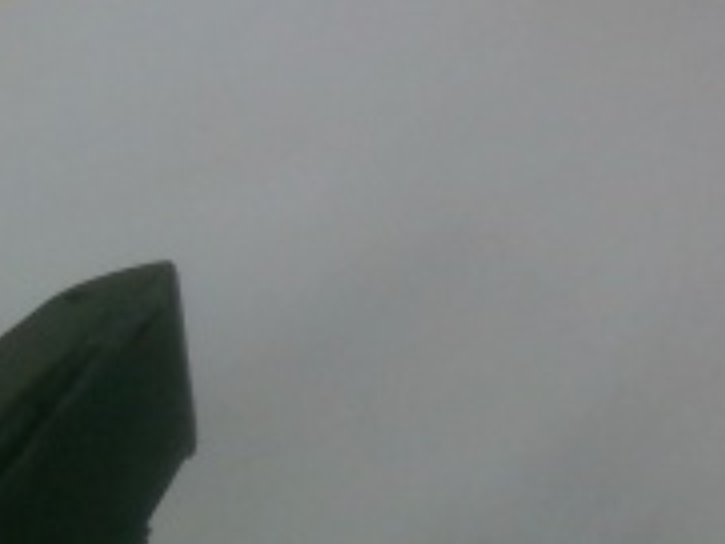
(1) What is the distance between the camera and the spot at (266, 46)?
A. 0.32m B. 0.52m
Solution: A.
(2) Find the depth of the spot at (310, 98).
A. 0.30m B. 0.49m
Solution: A.
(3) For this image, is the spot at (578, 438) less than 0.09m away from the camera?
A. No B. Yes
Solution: A.
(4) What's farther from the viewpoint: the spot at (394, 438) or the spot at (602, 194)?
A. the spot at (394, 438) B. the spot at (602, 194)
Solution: B.
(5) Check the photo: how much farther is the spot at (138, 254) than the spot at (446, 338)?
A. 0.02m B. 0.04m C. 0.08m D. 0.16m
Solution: B.
